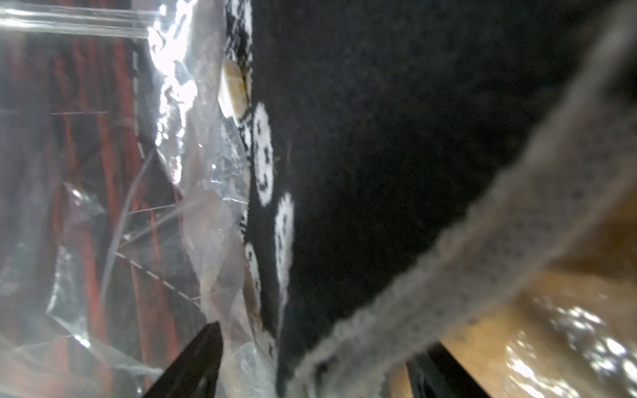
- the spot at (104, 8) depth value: 57 centimeters.
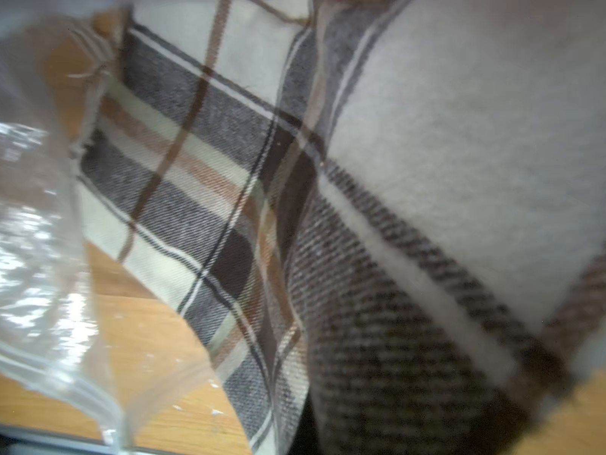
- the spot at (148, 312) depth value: 30 centimeters.
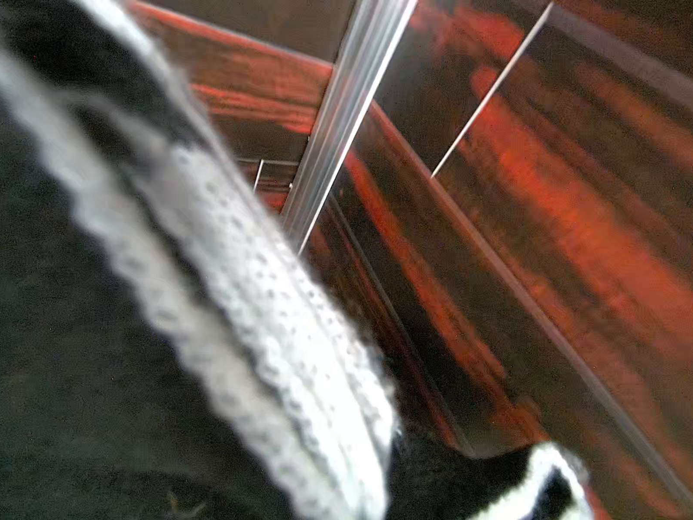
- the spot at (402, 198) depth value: 27 centimeters.
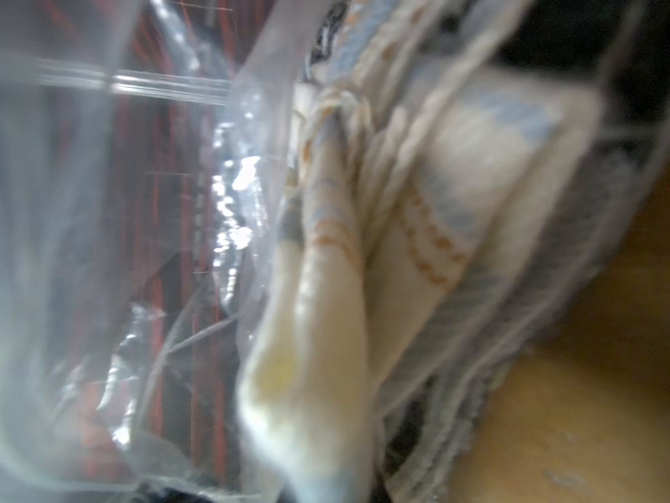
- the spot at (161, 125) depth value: 66 centimeters.
